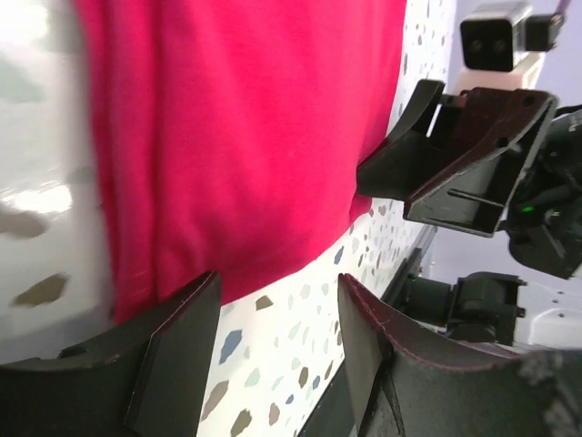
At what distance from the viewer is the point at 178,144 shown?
0.310ft

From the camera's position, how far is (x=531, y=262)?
336mm

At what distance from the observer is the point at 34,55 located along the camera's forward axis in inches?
3.35

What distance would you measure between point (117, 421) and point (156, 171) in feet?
0.197

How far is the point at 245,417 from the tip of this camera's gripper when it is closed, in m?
0.105

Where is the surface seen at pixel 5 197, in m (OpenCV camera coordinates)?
(-0.071, -0.006, 0.085)

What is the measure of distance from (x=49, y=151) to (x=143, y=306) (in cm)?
5.5

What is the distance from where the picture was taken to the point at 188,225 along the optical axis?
0.106 meters

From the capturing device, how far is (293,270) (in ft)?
0.536

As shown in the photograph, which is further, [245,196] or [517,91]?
[517,91]

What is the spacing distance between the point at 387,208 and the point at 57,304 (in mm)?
343

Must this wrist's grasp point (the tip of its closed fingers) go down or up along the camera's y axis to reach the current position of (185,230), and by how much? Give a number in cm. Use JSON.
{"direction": "up", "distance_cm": 2.2}

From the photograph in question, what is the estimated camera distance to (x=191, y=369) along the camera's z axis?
0.351ft

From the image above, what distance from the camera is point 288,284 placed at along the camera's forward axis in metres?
0.221

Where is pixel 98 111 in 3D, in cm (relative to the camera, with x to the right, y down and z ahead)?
(-5.4, -3.0, 9.6)

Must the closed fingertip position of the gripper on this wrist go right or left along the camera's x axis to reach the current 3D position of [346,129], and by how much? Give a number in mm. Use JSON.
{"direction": "right", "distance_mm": 30}

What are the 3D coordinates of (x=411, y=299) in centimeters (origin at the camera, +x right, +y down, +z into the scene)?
(15.9, 10.9, 49.1)

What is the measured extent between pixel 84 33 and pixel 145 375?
0.290 ft

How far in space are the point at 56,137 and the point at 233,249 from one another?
6.1cm

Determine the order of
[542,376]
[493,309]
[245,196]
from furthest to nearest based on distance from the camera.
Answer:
[493,309], [245,196], [542,376]

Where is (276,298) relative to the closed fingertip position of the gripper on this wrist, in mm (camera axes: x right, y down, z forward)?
(-4, 21, 63)

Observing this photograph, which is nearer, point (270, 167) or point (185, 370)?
point (185, 370)

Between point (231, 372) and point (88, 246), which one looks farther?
point (231, 372)

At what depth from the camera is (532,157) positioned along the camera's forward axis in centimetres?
23.8

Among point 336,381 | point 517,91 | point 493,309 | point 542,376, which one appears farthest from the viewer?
point 493,309

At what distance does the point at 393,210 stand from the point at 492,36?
0.679 feet

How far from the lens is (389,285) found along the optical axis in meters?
0.469
